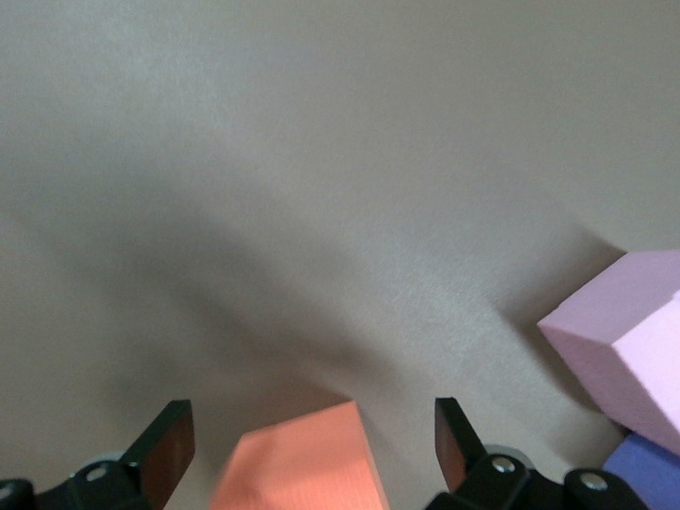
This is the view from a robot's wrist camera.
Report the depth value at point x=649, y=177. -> 8.3 inches
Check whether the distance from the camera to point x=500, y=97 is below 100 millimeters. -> no
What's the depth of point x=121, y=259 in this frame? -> 8.0 inches
